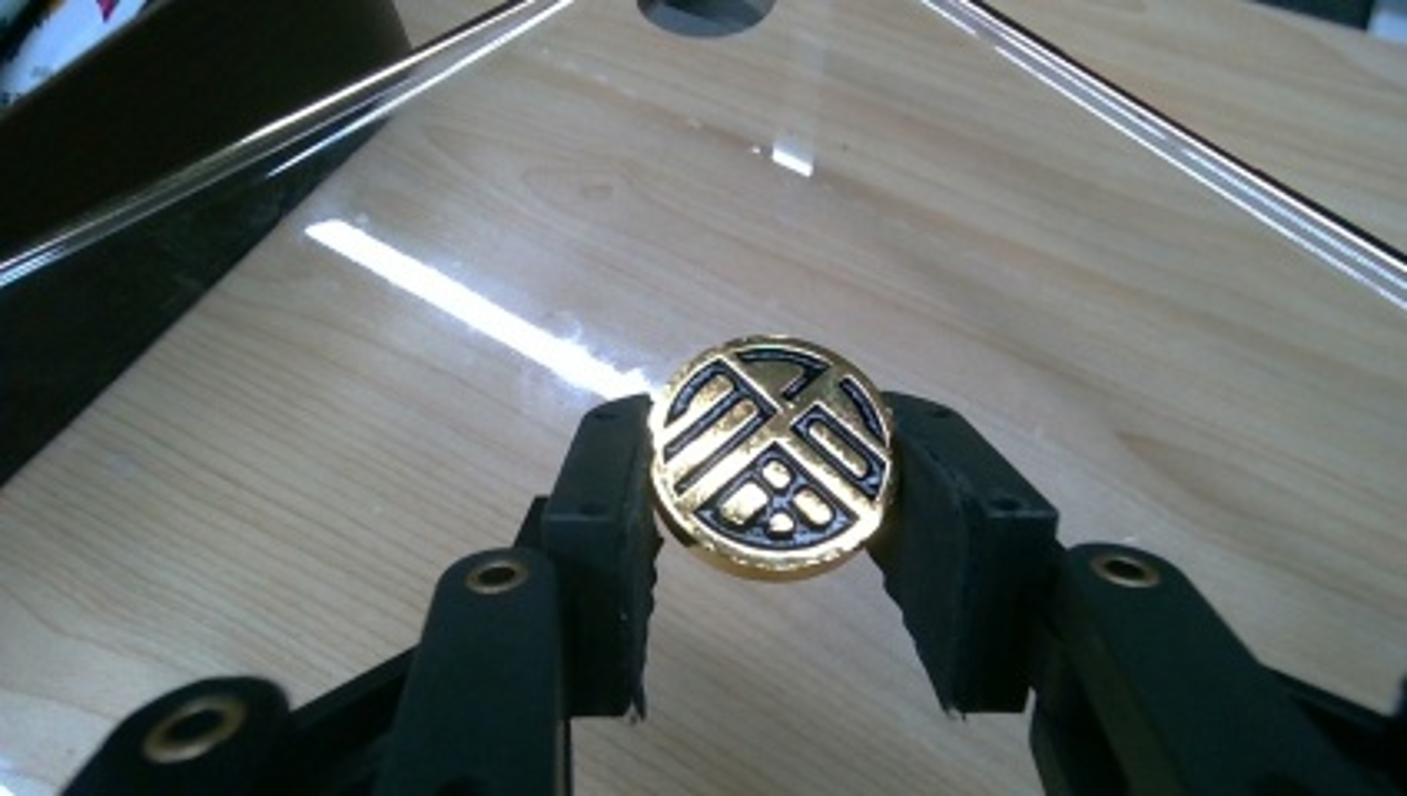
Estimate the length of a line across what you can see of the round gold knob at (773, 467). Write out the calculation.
Actual span ≈ 3.2 cm
Edge pixels: (773, 336), (773, 578)
Span in pixels = 578 - 336 = 242 px
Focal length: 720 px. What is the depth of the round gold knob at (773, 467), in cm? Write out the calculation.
Distance = focal length · actual span / span in pixels = 720 · 3.2 / 242 = 9.5 cm
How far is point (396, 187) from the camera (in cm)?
21.5
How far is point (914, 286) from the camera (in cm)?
20.0
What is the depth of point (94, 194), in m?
0.160
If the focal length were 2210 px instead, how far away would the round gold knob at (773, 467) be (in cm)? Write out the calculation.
Distance = focal length · actual span / span in pixels = 2210 · 3.2 / 242 = 29.2 cm
